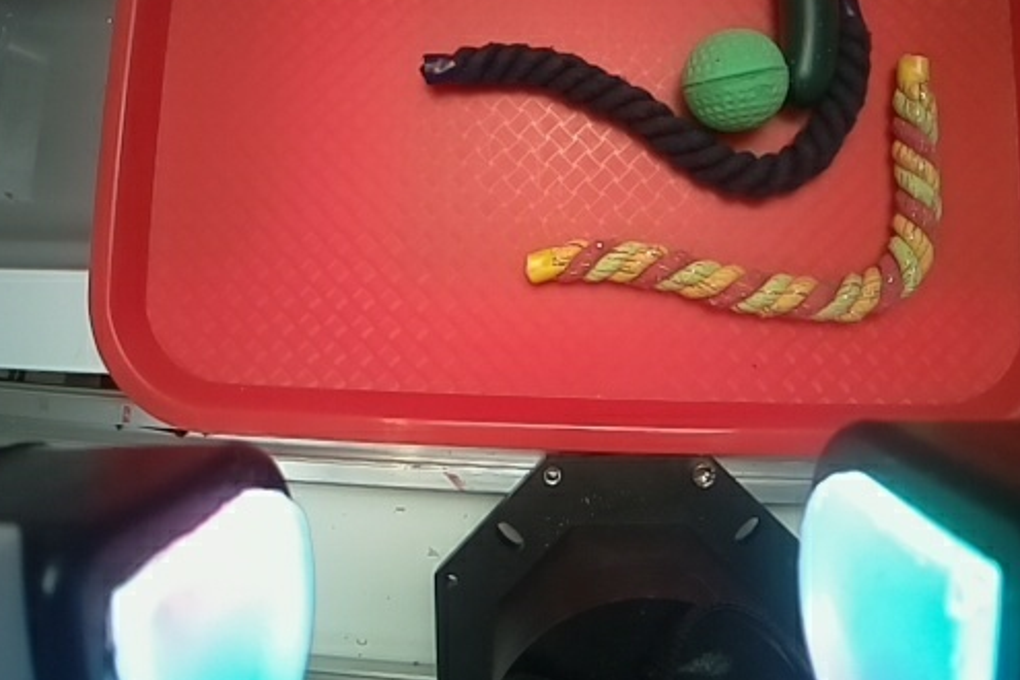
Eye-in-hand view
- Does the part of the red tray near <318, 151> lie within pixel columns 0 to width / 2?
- yes
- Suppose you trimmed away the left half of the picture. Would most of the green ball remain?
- yes
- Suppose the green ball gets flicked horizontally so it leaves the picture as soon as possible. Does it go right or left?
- right
